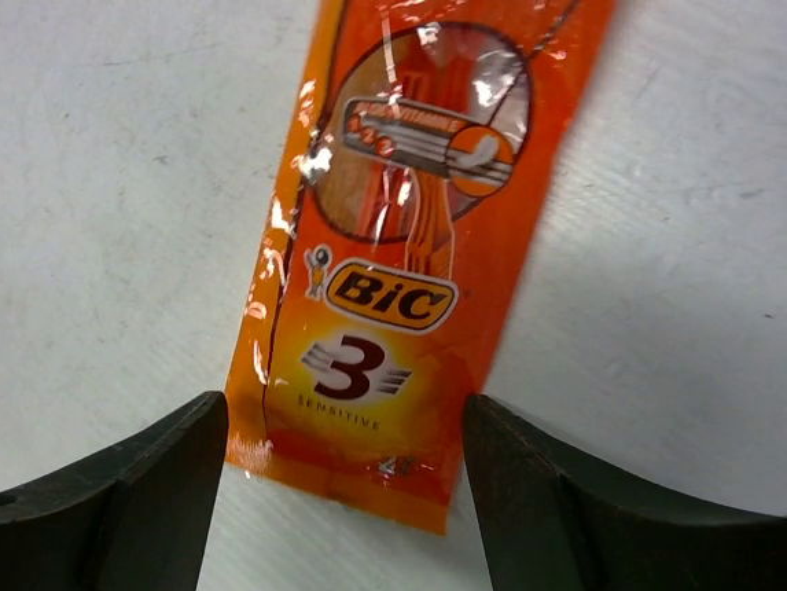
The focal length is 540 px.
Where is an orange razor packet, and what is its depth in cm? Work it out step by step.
Position in the image: (383, 261)
Opposite edges: (274, 185), (522, 266)
Size in the image = sqrt((522 - 274)^2 + (266 - 185)^2) = 261 px
Actual size ≈ 6.7 cm
Depth = focal length * actual size / size in the image = 540 * 6.7 / 261 = 13.9 cm
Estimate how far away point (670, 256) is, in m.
0.132
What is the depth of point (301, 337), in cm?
14.4
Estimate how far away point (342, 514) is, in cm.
17.1
